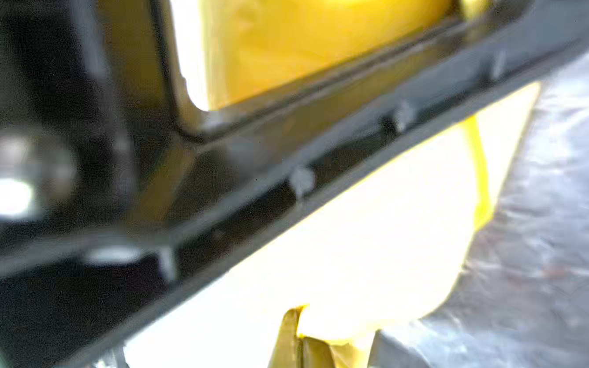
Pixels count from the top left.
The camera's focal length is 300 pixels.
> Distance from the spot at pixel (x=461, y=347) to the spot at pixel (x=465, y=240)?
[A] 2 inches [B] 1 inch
B
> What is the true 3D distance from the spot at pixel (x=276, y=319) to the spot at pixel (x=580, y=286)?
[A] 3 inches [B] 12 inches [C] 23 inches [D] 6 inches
A
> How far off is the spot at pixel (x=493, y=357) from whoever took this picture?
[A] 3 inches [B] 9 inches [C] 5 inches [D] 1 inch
A
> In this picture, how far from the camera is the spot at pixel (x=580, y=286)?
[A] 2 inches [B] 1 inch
A
